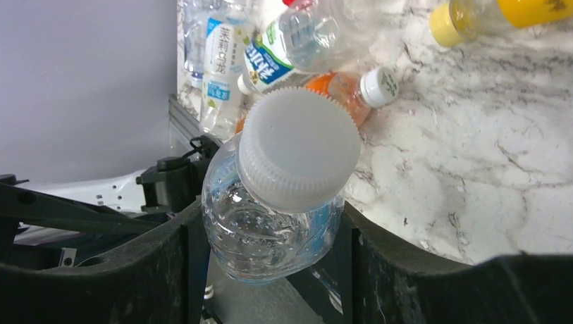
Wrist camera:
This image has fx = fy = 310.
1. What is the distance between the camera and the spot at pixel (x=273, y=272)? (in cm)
12.7 centimeters
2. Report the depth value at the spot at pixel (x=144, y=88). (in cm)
69.7 centimeters
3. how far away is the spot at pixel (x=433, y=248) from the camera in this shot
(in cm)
28.3 centimeters
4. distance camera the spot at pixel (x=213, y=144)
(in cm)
57.2 centimeters
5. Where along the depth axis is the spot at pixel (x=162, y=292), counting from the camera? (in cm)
8.1 centimeters
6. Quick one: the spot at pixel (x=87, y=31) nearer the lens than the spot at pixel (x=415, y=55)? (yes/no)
no
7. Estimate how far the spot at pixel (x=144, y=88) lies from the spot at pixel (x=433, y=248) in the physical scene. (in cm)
66.9 centimeters
